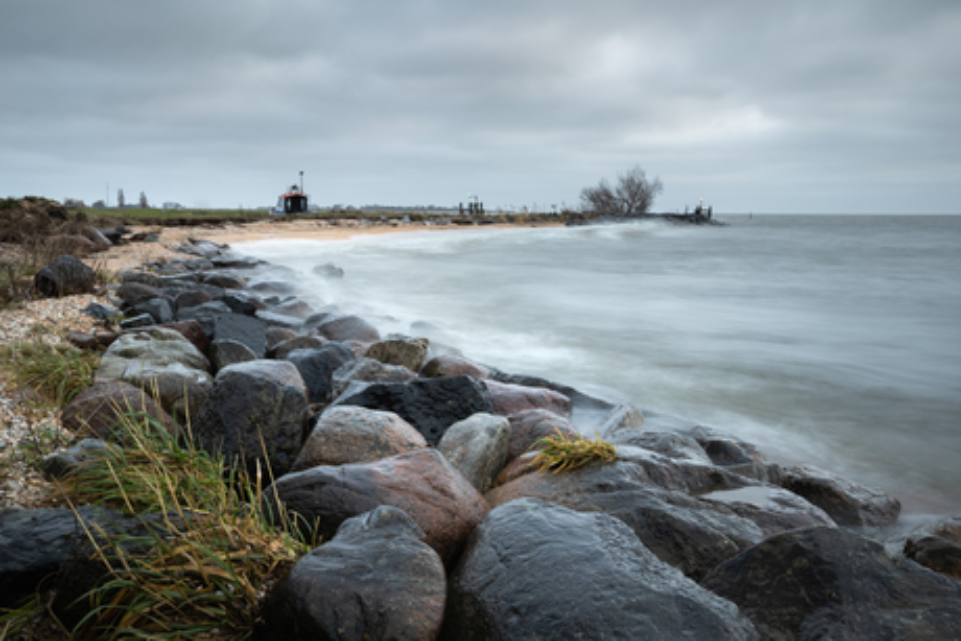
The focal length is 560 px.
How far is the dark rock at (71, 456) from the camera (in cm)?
282.0
